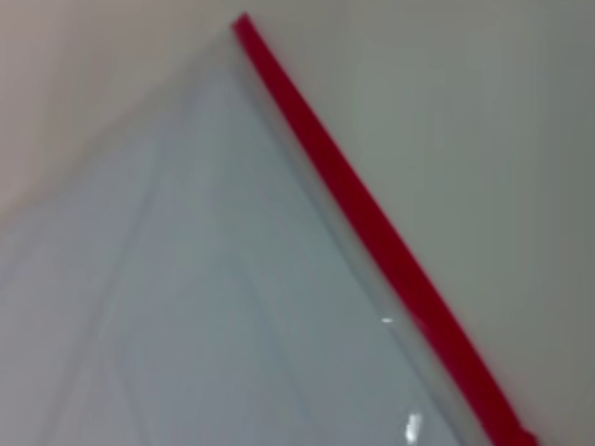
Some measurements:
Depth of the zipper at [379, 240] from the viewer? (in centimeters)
Looks like 28.6 cm.

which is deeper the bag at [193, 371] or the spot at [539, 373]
That would be the bag at [193, 371].

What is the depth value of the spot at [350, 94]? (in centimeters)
32.5 cm from the camera.

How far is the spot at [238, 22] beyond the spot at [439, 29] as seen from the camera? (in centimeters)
7.0 cm, approximately.

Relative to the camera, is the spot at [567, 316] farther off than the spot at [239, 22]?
No

